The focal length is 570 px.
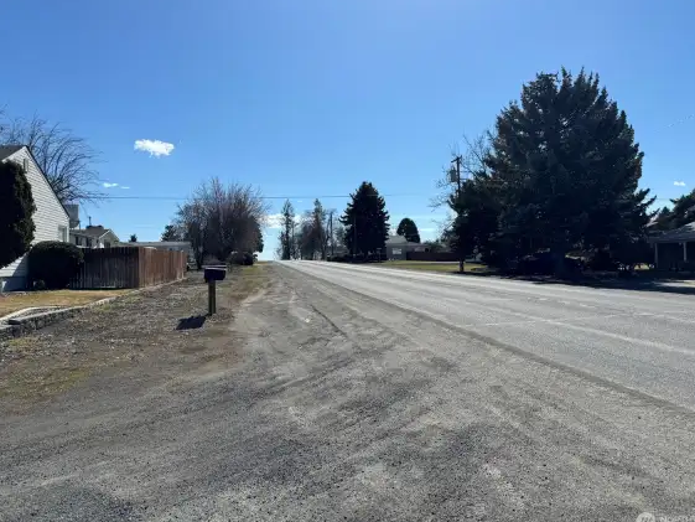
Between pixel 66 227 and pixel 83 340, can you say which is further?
pixel 66 227

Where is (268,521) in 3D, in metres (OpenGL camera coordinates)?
(-0.48, -1.56, -3.46)

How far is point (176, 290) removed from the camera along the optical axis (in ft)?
82.7

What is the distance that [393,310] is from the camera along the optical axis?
50.8 ft

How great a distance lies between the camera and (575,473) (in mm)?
4013

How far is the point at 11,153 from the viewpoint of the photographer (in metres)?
22.9

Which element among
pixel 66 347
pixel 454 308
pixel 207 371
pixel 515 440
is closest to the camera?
pixel 515 440

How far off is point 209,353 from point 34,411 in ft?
11.2

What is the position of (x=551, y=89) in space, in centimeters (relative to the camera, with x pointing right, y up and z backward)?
(1318, 1103, -3692)

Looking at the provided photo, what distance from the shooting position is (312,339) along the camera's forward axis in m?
10.7

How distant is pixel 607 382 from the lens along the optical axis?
6.59 m

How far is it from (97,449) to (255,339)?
6.11 metres

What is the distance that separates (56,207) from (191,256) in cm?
4826

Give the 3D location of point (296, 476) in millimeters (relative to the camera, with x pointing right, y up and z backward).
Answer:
(-361, -1528, -4088)

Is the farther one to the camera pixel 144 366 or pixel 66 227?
pixel 66 227

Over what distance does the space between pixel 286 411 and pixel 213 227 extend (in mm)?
52880

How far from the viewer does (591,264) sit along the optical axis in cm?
4062

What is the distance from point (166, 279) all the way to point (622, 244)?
2775 cm

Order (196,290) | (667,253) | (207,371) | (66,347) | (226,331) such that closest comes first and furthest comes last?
1. (207,371)
2. (66,347)
3. (226,331)
4. (196,290)
5. (667,253)

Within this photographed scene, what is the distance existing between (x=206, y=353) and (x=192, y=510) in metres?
5.94

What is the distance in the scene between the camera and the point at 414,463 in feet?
14.0

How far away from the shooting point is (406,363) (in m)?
8.05

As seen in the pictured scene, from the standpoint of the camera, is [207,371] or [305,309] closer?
[207,371]
